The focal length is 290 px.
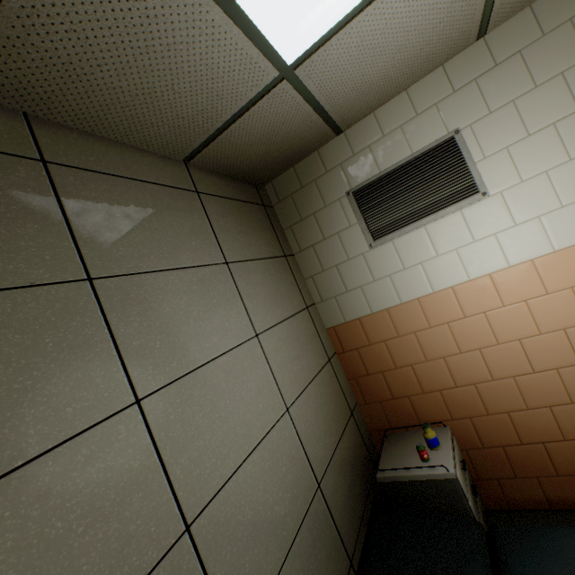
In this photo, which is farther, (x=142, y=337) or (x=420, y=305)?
(x=420, y=305)

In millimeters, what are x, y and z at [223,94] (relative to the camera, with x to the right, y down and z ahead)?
(-317, -951, 1419)

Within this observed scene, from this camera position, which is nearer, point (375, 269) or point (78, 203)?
point (78, 203)

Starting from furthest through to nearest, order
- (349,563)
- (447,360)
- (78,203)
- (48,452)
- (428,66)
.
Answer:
(447,360) → (428,66) → (349,563) → (78,203) → (48,452)

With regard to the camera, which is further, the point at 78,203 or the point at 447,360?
the point at 447,360

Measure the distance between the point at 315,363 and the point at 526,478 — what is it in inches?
68.7

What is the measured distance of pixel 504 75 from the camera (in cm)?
184

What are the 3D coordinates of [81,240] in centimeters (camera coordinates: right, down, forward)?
(-79, -18, 110)

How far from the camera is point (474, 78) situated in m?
1.91

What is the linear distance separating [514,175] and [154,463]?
254 cm

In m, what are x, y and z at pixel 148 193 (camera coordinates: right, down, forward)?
(-0.71, -0.48, 1.47)

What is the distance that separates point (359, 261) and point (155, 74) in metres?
1.82

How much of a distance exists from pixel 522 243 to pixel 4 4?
2659mm

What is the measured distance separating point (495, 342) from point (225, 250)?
2015 millimetres

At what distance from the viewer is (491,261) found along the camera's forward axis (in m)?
2.02

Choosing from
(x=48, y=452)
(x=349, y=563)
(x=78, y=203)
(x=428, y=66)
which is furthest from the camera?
(x=428, y=66)

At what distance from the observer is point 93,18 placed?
91 cm

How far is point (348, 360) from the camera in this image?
260 centimetres

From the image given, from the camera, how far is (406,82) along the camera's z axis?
6.47 ft

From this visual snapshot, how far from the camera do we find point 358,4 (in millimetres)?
1259

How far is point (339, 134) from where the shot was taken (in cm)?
232

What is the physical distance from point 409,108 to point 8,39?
2194 millimetres

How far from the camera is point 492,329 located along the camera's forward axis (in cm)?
207
